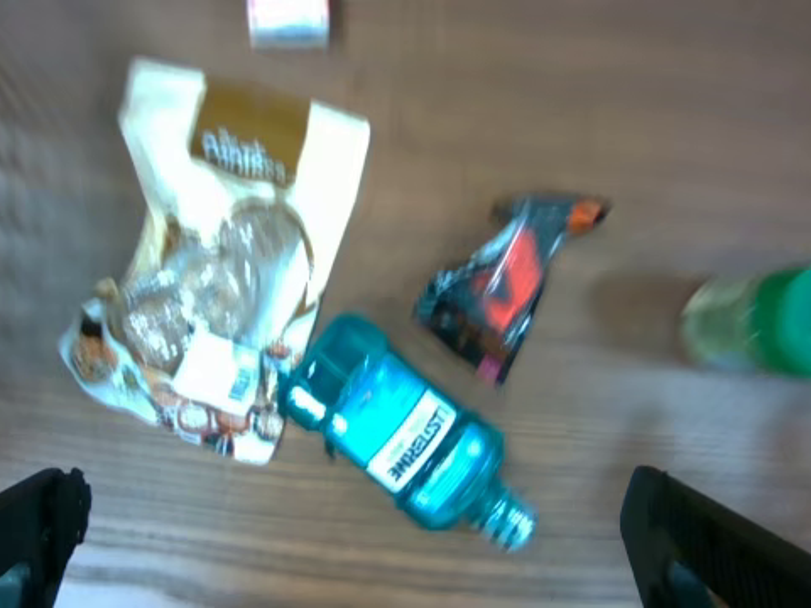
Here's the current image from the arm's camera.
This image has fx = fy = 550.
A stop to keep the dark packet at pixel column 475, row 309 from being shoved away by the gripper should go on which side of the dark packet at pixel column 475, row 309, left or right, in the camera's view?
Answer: right
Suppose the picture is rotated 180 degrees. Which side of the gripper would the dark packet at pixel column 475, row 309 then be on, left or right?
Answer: left
